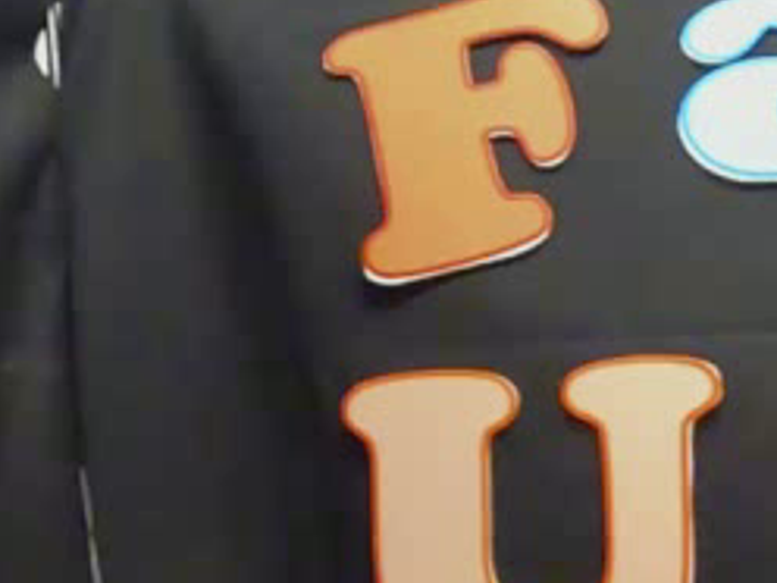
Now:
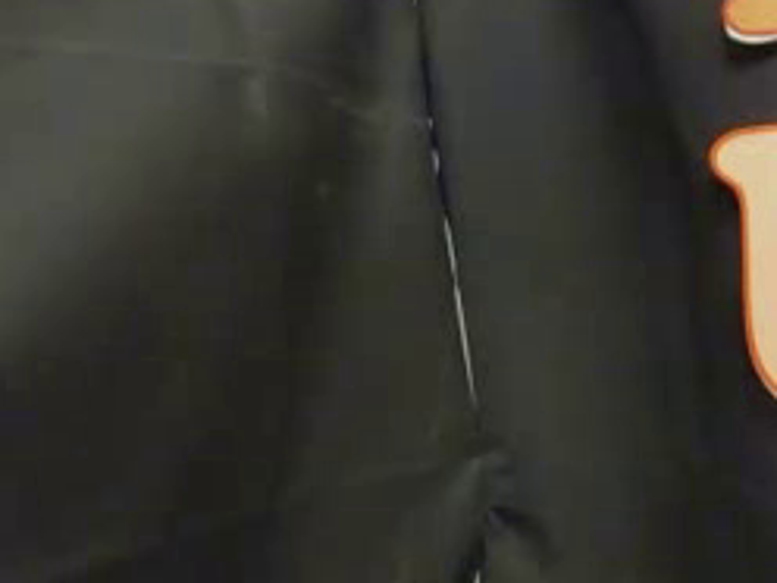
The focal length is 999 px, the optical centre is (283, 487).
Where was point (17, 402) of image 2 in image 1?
out of view
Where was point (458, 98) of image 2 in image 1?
[100, 339]
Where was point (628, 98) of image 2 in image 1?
[268, 343]
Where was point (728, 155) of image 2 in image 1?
[360, 406]
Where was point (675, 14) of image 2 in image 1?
[318, 253]
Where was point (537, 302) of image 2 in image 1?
[170, 549]
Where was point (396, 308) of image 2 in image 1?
[22, 560]
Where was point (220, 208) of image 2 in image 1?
out of view
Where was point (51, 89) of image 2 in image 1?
out of view
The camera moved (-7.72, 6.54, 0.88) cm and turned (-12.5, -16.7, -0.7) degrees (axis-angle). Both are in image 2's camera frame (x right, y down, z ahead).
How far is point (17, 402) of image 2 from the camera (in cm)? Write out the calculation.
Same point in image 1: out of view, so can't triangulate
Estimated depth ≈ 57.1 cm
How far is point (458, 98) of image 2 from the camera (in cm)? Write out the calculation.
Same point in image 1: (100, 339)
Lens distortion: too large to triangulate
Estimated depth ≈ 96.5 cm
